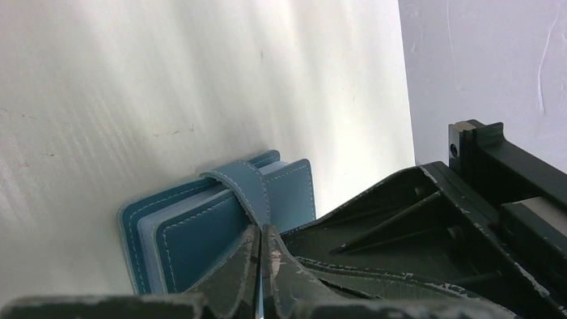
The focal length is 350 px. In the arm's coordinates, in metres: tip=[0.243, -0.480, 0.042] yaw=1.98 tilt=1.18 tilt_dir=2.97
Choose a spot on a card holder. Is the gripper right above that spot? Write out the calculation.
Card holder: at (192, 233)
Going straight down, the gripper lands at: (260, 232)
Offset right in the image ≈ -0.032 m
Offset up in the image ≈ 0.002 m
Image right, in the arm's axes = (cos(yaw), sin(yaw)) = (cos(1.98), sin(1.98)) = (-0.398, 0.917)
Image up, in the arm's axes = (-sin(yaw), cos(yaw)) = (-0.917, -0.398)
Move = offset right · image right + offset up · image up = -0.032 · (-0.398, 0.917) + 0.002 · (-0.917, -0.398) = (0.011, -0.030) m
New position = tip + move = (0.243, -0.480) + (0.011, -0.030) = (0.254, -0.510) m
Distance to move = √(0.011² + (-0.030)²) = 0.032 m
Lined up (within 0.02 m)? 0.032 ≥ 0.02, so no
